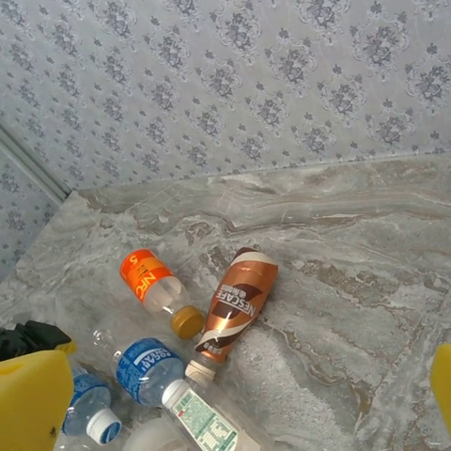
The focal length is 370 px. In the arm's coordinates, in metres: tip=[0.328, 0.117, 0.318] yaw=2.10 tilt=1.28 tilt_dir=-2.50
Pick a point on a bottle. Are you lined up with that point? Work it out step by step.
Bottle: at (159, 290)
Spot straight below the gripper: below the image
Error right in the image ≈ -0.220 m
Error up in the image ≈ 0.252 m
Image right, in the arm's axes = (cos(yaw), sin(yaw)) = (cos(2.10), sin(2.10)) = (-0.505, 0.863)
Image up, in the arm's axes = (-sin(yaw), cos(yaw)) = (-0.863, -0.505)
Move = error right * image right + error up * image up = -0.220 * (-0.505, 0.863) + 0.252 * (-0.863, -0.505) = (-0.106, -0.317) m
Goal = tip + move = (0.328, 0.117) + (-0.106, -0.317) = (0.222, -0.200) m
Distance to move = sqrt((-0.106)^2 + (-0.317)^2) = 0.334 m
Lined up (within 0.02 m)? 0.334 >= 0.02, so no
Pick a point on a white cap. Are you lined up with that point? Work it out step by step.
White cap: at (102, 429)
Spot straight below the gripper: below the image
Error right in the image ≈ -0.260 m
Error up in the image ≈ 0.088 m
Image right, in the arm's axes = (cos(yaw), sin(yaw)) = (cos(2.10), sin(2.10)) = (-0.505, 0.863)
Image up, in the arm's axes = (-sin(yaw), cos(yaw)) = (-0.863, -0.505)
Move = error right * image right + error up * image up = -0.260 * (-0.505, 0.863) + 0.088 * (-0.863, -0.505) = (0.055, -0.269) m
Goal = tip + move = (0.328, 0.117) + (0.055, -0.269) = (0.383, -0.152) m
Distance to move = sqrt(0.055^2 + (-0.269)^2) = 0.275 m
Lined up (within 0.02 m)? 0.275 >= 0.02, so no
